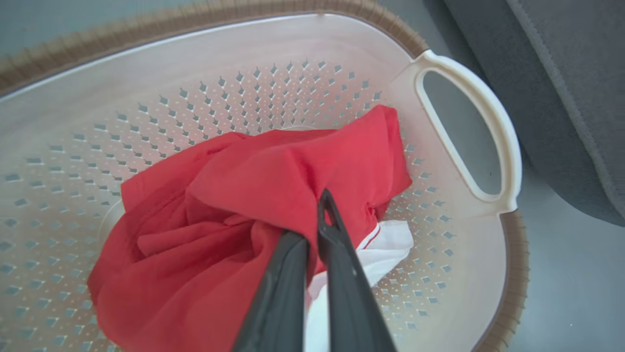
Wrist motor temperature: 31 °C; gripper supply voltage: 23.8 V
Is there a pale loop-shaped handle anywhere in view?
Yes, there is a pale loop-shaped handle towards the right.
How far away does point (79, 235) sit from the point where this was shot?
17.5 cm.
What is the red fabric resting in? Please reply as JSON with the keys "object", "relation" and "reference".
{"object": "red fabric", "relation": "in", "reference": "basket"}
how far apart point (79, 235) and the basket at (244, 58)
18.7 cm.
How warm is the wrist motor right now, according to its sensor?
31 °C
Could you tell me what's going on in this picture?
Two dark gripper fingers reach over red and white fabric lying in a pale perforated basket, with something grey and upholstered in the top right corner.
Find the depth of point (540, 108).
25.8 cm.
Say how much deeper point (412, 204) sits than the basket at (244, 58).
4.2 cm.
